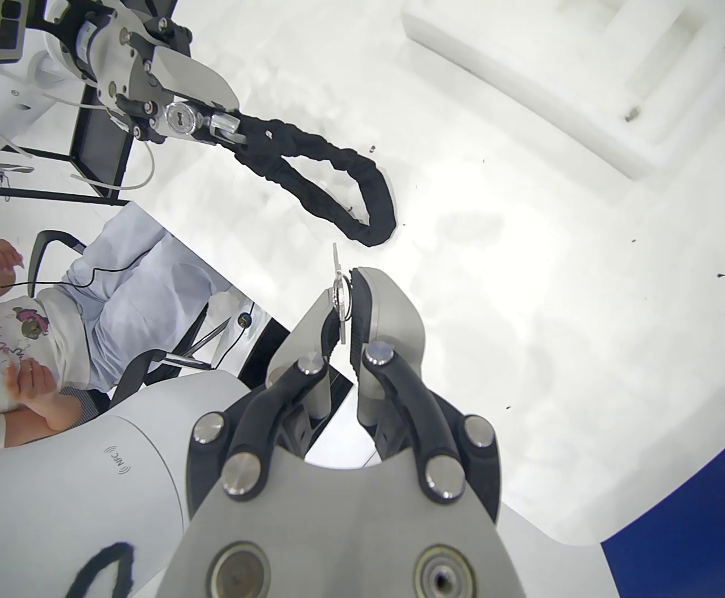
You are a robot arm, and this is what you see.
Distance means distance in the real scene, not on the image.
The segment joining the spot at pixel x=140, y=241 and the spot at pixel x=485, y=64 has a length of 79.3 cm.
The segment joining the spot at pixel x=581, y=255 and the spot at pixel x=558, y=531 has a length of 36.3 cm.
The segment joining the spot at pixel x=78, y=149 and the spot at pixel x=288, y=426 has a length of 142.4 cm.
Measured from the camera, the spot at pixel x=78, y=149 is 93.0 cm away.
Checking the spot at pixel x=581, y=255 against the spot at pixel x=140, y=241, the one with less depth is the spot at pixel x=581, y=255.
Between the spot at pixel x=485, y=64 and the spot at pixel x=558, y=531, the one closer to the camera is the spot at pixel x=485, y=64.
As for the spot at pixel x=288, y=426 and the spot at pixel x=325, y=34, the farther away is the spot at pixel x=325, y=34.
